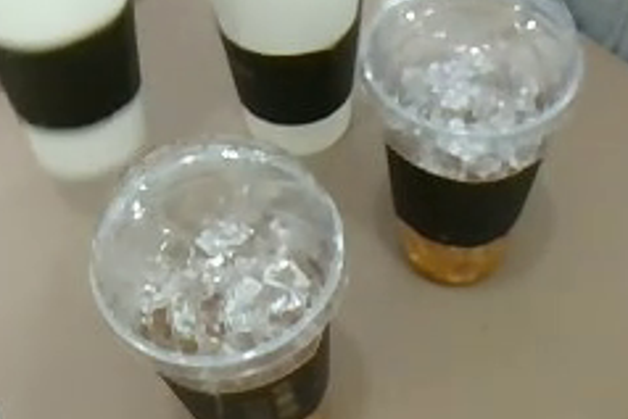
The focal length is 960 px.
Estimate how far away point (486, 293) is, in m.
0.496
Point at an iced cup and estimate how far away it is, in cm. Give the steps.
Pixel: (217, 246)
Opposite edges: (93, 283), (331, 315)
Apparent size = sqrt((331 - 93)**2 + (315 - 283)**2) = 240 px
Actual size ~ 8.3 cm
Depth = focal length * actual size / apparent size = 960 * 8.3 / 240 = 33.2 cm
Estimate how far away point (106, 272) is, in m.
0.316
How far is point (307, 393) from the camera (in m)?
0.379
